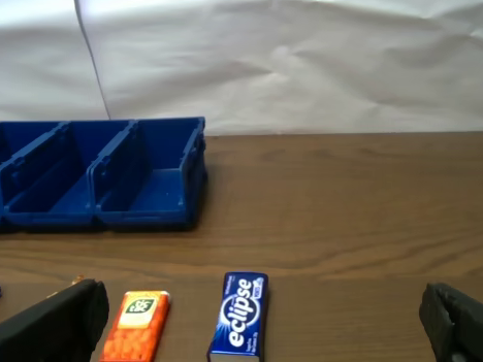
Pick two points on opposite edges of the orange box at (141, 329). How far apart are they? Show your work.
Physical span ≈ 3.8 cm
Edge pixels: (114, 320), (160, 335)
Span in the image = sqrt((160 - 114)^2 + (335 - 320)^2) = 48 px
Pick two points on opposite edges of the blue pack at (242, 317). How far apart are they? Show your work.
Physical span ≈ 3.5 cm
Edge pixels: (219, 315), (264, 320)
Span in the image = sqrt((264 - 219)^2 + (320 - 315)^2) = 45 px
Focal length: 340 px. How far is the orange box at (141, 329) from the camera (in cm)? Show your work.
Depth = focal length * physical span / span in the image = 340 * 3.8 / 48 = 26.9 cm
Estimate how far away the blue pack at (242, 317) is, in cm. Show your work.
Depth = focal length * physical span / span in the image = 340 * 3.5 / 45 = 26.4 cm
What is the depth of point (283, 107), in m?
0.583
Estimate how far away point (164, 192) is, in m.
0.454
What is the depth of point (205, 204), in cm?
43.1
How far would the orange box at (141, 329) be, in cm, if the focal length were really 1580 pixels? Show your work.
Depth = focal length * physical span / span in the image = 1580 * 3.8 / 48 = 125.1 cm
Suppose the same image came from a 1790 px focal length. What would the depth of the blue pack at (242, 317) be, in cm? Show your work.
Depth = focal length * physical span / span in the image = 1790 * 3.5 / 45 = 139.2 cm
